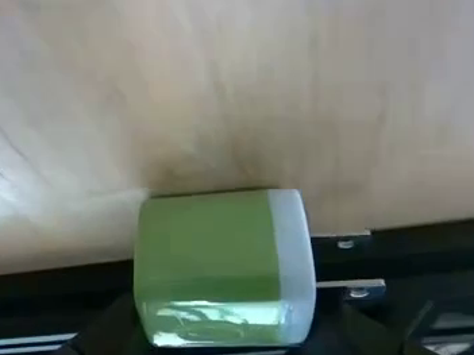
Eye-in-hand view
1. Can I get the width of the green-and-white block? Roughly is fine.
Approx. 4 cm
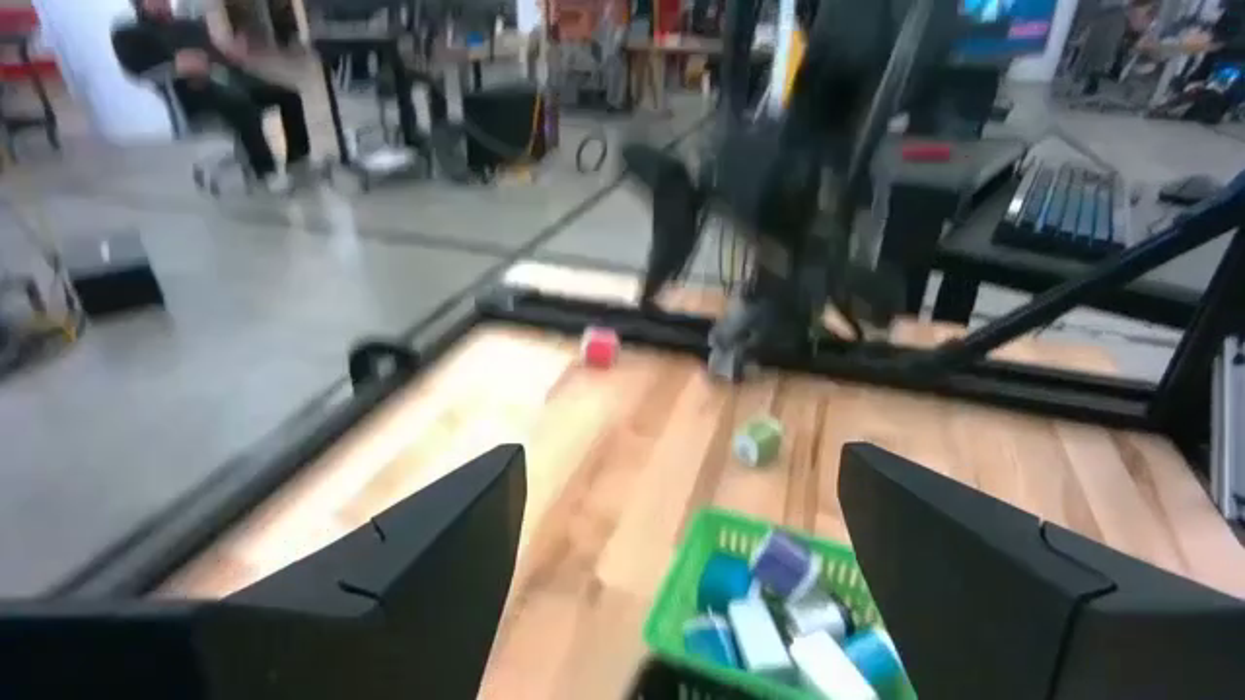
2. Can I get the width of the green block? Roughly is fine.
Approx. 4 cm
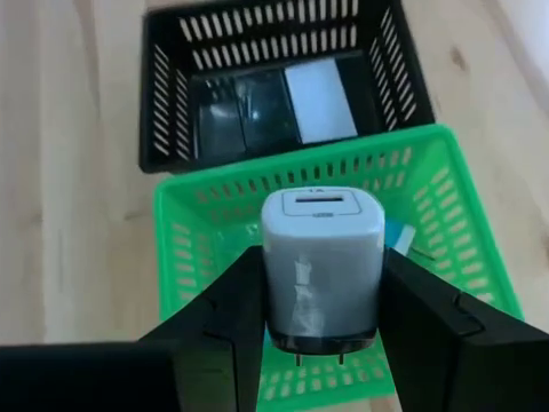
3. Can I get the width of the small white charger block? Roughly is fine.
Approx. 3 cm
